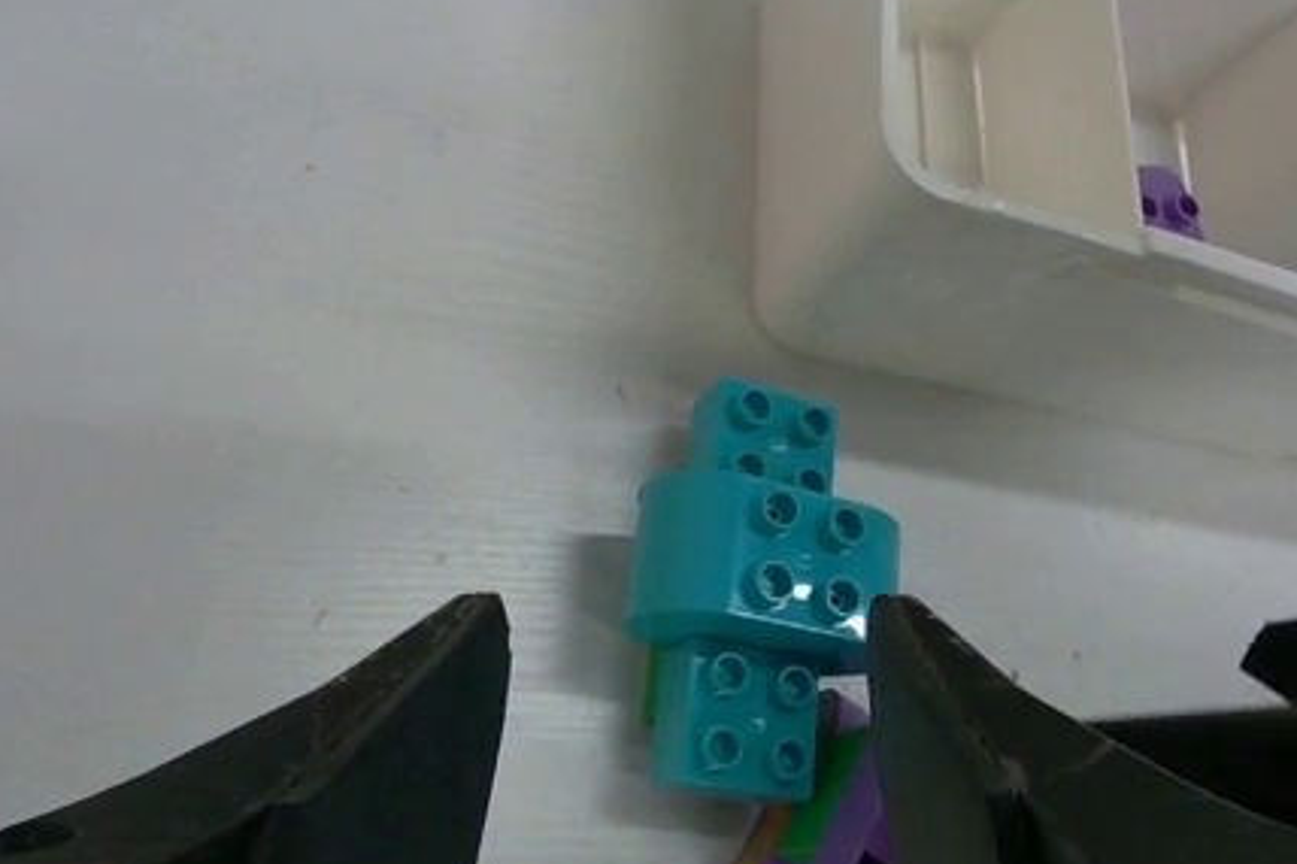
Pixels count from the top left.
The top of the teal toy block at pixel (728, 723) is 3.2 centimeters above the work surface.
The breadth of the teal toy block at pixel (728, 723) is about 3.5 centimeters.
